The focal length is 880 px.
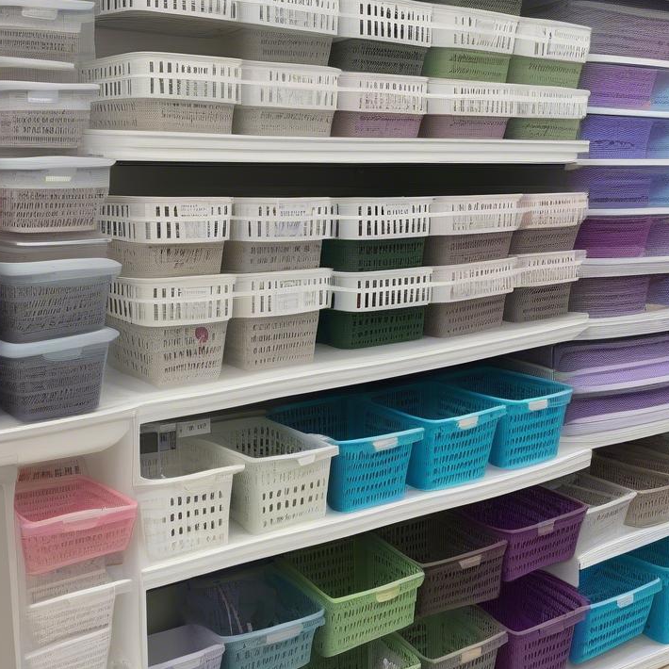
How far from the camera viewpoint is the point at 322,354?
6.89 ft

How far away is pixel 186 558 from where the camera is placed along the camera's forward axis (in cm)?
177

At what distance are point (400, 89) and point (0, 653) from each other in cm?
142

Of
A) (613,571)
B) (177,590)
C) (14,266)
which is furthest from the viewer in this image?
(613,571)

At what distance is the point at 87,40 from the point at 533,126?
118 centimetres

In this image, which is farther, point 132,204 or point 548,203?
point 548,203

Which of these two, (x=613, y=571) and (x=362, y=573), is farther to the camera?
(x=613, y=571)

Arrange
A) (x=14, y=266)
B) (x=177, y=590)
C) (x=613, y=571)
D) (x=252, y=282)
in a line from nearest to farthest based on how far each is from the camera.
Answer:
(x=14, y=266)
(x=252, y=282)
(x=177, y=590)
(x=613, y=571)

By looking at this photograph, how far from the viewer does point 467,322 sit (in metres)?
2.31

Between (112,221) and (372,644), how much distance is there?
51.4 inches

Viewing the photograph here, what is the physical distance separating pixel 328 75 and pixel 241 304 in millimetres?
526

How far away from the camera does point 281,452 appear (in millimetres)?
2194

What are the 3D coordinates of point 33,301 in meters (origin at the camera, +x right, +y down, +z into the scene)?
(-0.53, -0.06, 1.56)

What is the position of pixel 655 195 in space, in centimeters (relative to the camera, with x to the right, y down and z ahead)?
(99, -43, 273)

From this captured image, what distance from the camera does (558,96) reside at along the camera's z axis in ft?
7.64

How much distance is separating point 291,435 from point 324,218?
1.73 feet

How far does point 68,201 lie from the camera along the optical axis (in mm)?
1621

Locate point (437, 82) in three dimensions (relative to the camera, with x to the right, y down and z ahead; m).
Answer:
(0.24, -0.60, 2.10)

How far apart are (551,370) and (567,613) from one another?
67 centimetres

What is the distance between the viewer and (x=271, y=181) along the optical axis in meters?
2.33

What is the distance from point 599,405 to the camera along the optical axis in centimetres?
261

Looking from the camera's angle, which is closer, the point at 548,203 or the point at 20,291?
the point at 20,291

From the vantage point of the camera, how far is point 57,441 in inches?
62.1
